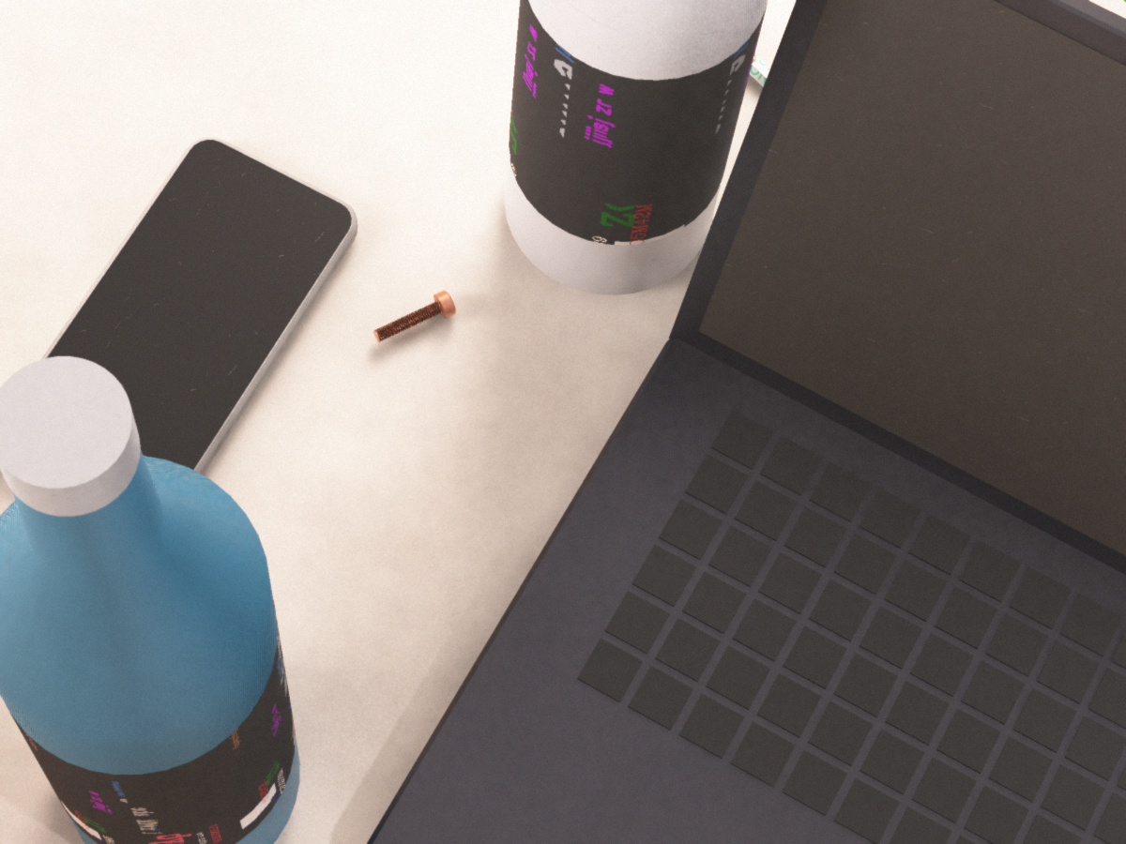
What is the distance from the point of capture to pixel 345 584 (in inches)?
31.82

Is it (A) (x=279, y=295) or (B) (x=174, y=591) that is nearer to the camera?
(B) (x=174, y=591)

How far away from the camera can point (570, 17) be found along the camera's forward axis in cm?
70.2

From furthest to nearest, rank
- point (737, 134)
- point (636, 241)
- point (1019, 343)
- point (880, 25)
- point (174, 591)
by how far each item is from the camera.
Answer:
point (737, 134), point (636, 241), point (1019, 343), point (880, 25), point (174, 591)

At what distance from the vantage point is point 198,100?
87.6 centimetres

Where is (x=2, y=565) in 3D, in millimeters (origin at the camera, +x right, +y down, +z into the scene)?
(-135, 35, 578)

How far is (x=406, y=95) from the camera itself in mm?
882

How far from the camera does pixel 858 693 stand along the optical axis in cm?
79.1

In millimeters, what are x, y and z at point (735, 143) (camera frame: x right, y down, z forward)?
(63, -103, 882)

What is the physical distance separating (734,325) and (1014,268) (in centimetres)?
11.2

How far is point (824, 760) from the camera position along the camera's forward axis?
78.3 cm

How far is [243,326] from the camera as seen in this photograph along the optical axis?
83.3cm

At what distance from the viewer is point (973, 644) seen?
2.625ft

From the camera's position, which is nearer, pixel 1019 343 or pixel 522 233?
pixel 1019 343

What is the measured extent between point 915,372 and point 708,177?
0.095 m

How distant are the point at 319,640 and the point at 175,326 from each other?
4.82 inches

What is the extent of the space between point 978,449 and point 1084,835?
0.431 feet
